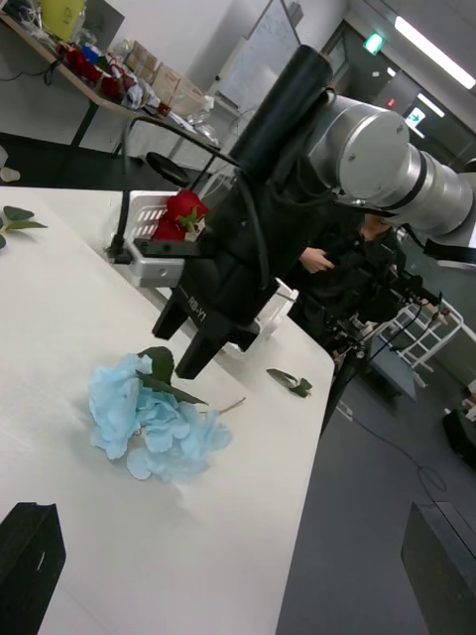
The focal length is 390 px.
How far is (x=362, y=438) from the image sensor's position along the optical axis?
103.49 inches

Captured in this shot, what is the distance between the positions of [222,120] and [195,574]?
431.8cm

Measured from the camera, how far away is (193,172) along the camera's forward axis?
4571 mm

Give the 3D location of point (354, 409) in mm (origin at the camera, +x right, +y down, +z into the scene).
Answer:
(881, 682, 2886)

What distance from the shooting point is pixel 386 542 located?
1.961m

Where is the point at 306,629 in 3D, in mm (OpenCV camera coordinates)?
(247, 1088, 1339)

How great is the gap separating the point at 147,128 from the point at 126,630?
12.921 ft

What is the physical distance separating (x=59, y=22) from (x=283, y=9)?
2.374m

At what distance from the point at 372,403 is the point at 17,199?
10.104 ft

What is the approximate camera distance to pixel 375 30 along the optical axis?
15.448 feet

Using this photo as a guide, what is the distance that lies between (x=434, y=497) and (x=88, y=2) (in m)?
3.726

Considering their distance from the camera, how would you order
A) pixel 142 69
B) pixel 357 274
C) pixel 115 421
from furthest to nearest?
pixel 142 69 > pixel 357 274 > pixel 115 421

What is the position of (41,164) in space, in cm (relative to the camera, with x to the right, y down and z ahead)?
(-126.6, -100.0, 250.8)

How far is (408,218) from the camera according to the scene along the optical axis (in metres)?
0.366

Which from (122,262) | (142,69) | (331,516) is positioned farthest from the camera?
(142,69)

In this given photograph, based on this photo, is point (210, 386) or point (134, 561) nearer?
point (134, 561)

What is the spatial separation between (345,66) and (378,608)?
5732mm

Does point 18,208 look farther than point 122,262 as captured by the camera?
Yes

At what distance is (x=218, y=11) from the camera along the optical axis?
10.404 ft

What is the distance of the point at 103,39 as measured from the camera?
2274mm

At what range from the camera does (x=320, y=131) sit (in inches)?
11.38

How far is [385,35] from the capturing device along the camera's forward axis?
4.635 meters

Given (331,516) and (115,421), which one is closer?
(115,421)
